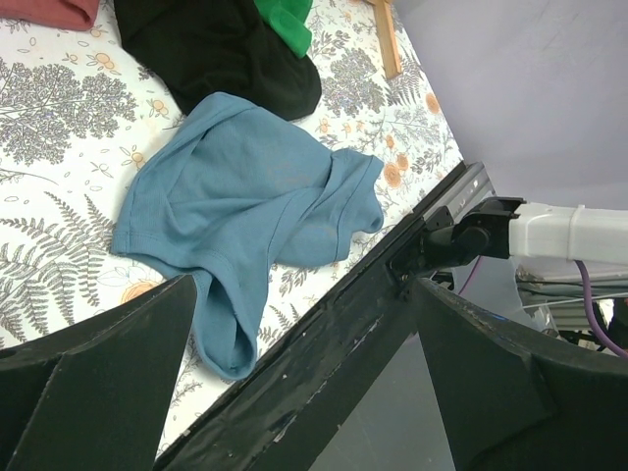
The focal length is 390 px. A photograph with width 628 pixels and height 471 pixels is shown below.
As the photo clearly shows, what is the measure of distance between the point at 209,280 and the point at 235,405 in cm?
13.3

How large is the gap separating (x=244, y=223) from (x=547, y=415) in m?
0.32

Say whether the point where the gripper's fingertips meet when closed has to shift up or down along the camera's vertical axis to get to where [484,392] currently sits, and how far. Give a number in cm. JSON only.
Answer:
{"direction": "down", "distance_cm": 1.8}

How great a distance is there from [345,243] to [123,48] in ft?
1.00

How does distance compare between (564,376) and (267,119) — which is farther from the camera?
(267,119)

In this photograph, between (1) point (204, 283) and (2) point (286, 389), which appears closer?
(1) point (204, 283)

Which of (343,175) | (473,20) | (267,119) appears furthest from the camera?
(473,20)

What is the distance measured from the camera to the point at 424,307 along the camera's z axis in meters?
0.14

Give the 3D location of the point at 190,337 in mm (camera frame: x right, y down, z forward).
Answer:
(-107, 91, 355)

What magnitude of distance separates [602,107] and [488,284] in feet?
1.12

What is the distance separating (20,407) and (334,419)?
431 mm

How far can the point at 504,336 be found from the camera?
0.09 meters

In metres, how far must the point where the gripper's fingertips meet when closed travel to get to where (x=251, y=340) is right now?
0.23

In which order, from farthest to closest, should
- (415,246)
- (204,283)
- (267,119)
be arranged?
1. (415,246)
2. (267,119)
3. (204,283)

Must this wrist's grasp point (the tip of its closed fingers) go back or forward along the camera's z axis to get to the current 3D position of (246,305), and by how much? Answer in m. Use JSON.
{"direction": "forward", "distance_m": 0.221}

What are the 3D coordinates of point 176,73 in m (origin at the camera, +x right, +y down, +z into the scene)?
(-0.129, -0.164, 0.378)

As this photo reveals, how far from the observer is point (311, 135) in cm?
45.8

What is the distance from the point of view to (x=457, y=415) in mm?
106

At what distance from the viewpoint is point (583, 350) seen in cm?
8.0

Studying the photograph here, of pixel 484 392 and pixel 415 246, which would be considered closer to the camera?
pixel 484 392

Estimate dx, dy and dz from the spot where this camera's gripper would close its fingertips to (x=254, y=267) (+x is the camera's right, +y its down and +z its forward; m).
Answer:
(-0.048, 0.009, 0.220)

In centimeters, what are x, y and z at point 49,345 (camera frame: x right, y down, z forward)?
(-5.5, 2.3, 8.1)

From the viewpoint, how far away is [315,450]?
1.379ft

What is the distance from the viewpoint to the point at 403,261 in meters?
0.56

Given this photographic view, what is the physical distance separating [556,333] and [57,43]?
980 mm

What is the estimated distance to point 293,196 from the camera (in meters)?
0.41

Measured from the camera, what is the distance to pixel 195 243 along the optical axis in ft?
1.17
